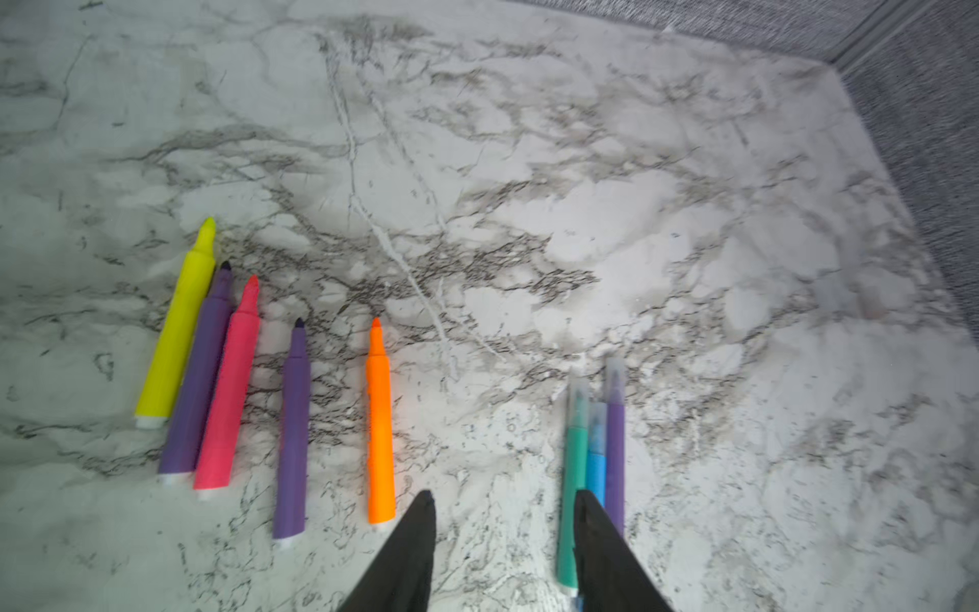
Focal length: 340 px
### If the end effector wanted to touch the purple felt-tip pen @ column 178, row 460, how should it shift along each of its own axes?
left 17.2 cm, down 6.0 cm and forward 6.7 cm

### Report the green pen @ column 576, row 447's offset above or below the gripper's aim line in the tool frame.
down 10.6 cm

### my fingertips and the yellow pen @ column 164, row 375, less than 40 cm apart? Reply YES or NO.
YES

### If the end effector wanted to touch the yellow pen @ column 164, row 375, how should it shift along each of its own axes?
left 18.8 cm, down 2.8 cm and forward 9.3 cm

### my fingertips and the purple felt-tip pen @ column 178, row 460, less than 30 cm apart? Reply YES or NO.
YES

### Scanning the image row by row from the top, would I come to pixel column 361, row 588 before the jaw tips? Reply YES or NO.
NO

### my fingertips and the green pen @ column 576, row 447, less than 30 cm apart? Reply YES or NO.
YES

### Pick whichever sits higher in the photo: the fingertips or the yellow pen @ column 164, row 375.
the yellow pen @ column 164, row 375

